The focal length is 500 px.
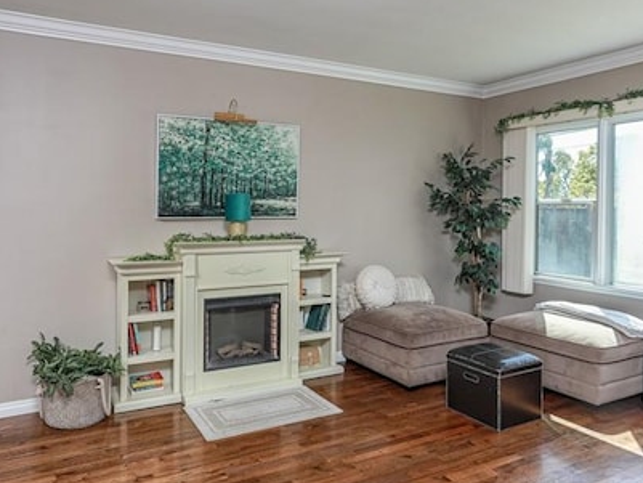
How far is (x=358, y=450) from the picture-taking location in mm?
2870

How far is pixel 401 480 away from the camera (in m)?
2.57

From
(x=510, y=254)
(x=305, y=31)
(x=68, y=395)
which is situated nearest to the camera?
(x=68, y=395)

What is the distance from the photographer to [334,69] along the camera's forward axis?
14.2 feet

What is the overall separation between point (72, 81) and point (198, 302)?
1735 mm

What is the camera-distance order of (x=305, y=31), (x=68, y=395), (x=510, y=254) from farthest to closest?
(x=510, y=254) > (x=305, y=31) > (x=68, y=395)

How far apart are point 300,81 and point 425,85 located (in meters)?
1.36

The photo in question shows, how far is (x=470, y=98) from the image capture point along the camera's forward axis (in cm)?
527

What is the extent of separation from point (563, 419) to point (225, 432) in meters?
2.20

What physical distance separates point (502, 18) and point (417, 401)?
8.70 feet

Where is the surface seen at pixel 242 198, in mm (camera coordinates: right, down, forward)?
(-600, -325, 3734)

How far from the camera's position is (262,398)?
3.56 meters

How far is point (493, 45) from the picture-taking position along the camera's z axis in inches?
155

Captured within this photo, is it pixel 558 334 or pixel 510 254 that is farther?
pixel 510 254

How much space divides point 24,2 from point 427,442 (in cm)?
356

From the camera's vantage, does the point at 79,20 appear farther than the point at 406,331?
No

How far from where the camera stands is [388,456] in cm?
281

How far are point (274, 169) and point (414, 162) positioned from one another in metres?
1.54

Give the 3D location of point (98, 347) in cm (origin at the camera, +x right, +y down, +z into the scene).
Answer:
(-156, 74, 336)

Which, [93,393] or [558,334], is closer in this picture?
[93,393]

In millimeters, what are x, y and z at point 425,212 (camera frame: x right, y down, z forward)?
(1008, -283, 5042)

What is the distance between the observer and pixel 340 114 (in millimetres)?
4441

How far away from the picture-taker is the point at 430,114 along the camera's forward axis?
16.4ft
